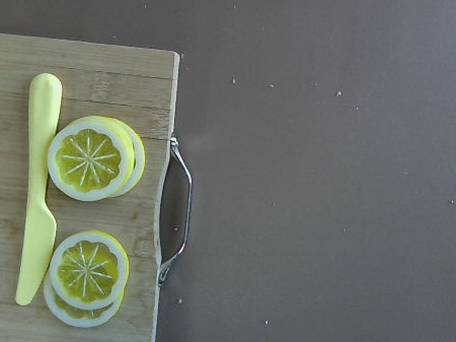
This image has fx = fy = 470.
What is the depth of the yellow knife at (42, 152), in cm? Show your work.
Actual size ≈ 16.6 cm
Edge pixels: (33, 295), (48, 73)
Size in the image = √((48 - 33)² + (295 - 73)²) = 223 px
Depth = focal length · actual size / size in the image = 470 · 16.6 / 223 = 35.0 cm
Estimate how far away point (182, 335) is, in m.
0.371
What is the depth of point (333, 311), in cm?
36.9
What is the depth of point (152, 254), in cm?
35.1
